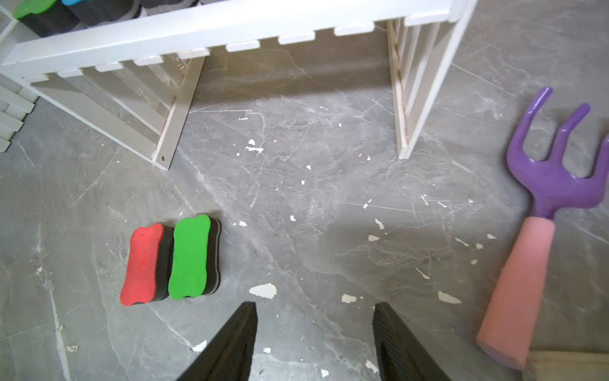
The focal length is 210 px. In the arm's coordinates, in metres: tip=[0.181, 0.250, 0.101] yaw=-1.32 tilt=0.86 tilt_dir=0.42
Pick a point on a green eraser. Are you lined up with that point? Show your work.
Green eraser: pixel (195, 275)
Spot straight below the gripper: (333, 300)
Offset right in the image ≈ -0.124 m
Offset up in the image ≈ 0.017 m
Image right, in the arm's axes = (cos(yaw), sin(yaw)) = (cos(-1.32), sin(-1.32)) = (0.248, -0.969)
Image up, in the arm's axes = (-sin(yaw), cos(yaw)) = (0.969, 0.248)
Move = offset right * image right + offset up * image up = -0.124 * (0.248, -0.969) + 0.017 * (0.969, 0.248) = (-0.014, 0.124) m
Target = tip + move = (0.181, 0.250) + (-0.014, 0.124) = (0.167, 0.374) m
Distance to move = sqrt((-0.014)^2 + 0.124^2) = 0.125 m
Lined up (within 0.02 m)? 0.125 >= 0.02, so no
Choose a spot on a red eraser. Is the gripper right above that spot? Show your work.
Red eraser: pixel (144, 287)
Spot straight below the gripper: (333, 300)
Offset right in the image ≈ -0.175 m
Offset up in the image ≈ 0.007 m
Image right, in the arm's axes = (cos(yaw), sin(yaw)) = (cos(-1.32), sin(-1.32)) = (0.248, -0.969)
Image up, in the arm's axes = (-sin(yaw), cos(yaw)) = (0.969, 0.248)
Move = offset right * image right + offset up * image up = -0.175 * (0.248, -0.969) + 0.007 * (0.969, 0.248) = (-0.037, 0.171) m
Target = tip + move = (0.181, 0.250) + (-0.037, 0.171) = (0.144, 0.421) m
Distance to move = sqrt((-0.037)^2 + 0.171^2) = 0.175 m
Lined up (within 0.02 m)? 0.175 >= 0.02, so no
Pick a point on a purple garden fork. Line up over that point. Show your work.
Purple garden fork: pixel (557, 188)
Spot straight below the gripper: (333, 300)
Offset right in the image ≈ 0.188 m
Offset up in the image ≈ 0.082 m
Image right, in the arm's axes = (cos(yaw), sin(yaw)) = (cos(-1.32), sin(-1.32)) = (0.248, -0.969)
Image up, in the arm's axes = (-sin(yaw), cos(yaw)) = (0.969, 0.248)
Move = offset right * image right + offset up * image up = 0.188 * (0.248, -0.969) + 0.082 * (0.969, 0.248) = (0.126, -0.162) m
Target = tip + move = (0.181, 0.250) + (0.126, -0.162) = (0.307, 0.088) m
Distance to move = sqrt(0.126^2 + (-0.162)^2) = 0.205 m
Lined up before moving (within 0.02 m)? 0.205 >= 0.02, so no
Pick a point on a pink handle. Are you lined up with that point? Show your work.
Pink handle: pixel (504, 337)
Spot straight below the gripper: (333, 300)
Offset right in the image ≈ 0.116 m
Offset up in the image ≈ -0.019 m
Image right, in the arm's axes = (cos(yaw), sin(yaw)) = (cos(-1.32), sin(-1.32)) = (0.248, -0.969)
Image up, in the arm's axes = (-sin(yaw), cos(yaw)) = (0.969, 0.248)
Move = offset right * image right + offset up * image up = 0.116 * (0.248, -0.969) + (-0.019) * (0.969, 0.248) = (0.010, -0.117) m
Target = tip + move = (0.181, 0.250) + (0.010, -0.117) = (0.191, 0.133) m
Distance to move = sqrt(0.010^2 + (-0.117)^2) = 0.117 m
Lined up (within 0.02 m)? 0.117 >= 0.02, so no
